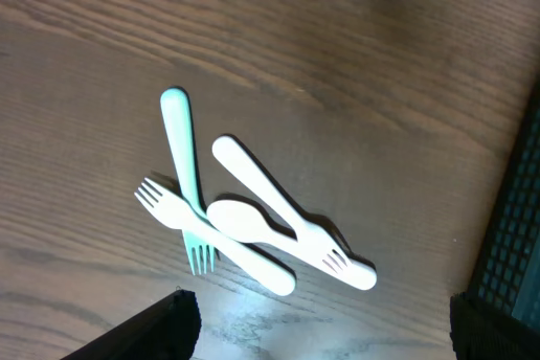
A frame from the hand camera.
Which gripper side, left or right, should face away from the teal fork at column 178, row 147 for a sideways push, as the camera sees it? right
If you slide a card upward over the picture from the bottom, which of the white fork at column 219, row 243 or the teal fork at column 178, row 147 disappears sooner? the white fork
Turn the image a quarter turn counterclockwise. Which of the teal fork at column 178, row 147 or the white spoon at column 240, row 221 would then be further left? the teal fork
